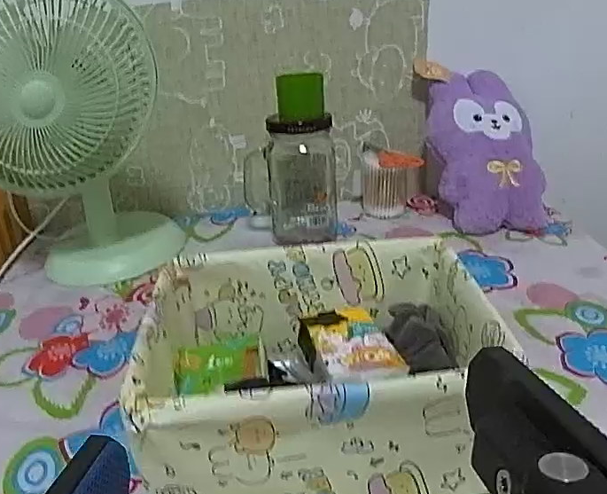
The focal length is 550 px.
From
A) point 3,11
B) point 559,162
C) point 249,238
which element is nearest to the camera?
point 3,11

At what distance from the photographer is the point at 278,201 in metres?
0.584

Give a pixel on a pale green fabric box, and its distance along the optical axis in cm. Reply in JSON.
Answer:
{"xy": [293, 451], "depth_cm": 24.2}

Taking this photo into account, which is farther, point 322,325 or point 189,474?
point 322,325

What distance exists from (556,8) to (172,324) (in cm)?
66.2

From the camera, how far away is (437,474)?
260 mm

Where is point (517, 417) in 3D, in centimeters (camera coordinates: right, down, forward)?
(3.6, 2.9, 8.5)

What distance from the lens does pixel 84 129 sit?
455 millimetres

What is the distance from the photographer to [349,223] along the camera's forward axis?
65.5cm

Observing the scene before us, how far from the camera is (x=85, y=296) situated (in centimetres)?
53.0

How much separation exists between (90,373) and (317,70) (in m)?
0.457

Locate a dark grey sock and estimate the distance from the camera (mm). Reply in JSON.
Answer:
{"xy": [422, 336], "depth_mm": 326}

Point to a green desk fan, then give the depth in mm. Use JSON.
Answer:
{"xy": [54, 114], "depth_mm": 437}

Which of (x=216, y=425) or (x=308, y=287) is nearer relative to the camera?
(x=216, y=425)

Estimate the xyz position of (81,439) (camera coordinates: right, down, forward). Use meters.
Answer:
(-0.153, 0.128, 0.333)

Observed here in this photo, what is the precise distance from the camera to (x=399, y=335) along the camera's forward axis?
0.334m

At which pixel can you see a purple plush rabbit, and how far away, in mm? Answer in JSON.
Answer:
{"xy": [488, 154], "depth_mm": 601}

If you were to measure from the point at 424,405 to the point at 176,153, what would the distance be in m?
0.546

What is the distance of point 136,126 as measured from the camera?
1.602 feet

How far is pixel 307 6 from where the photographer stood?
637mm

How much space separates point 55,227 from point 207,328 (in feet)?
1.393

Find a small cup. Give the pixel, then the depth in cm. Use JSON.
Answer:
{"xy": [386, 185], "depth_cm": 65.1}

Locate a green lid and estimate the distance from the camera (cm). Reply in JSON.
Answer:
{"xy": [300, 98], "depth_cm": 55.4}
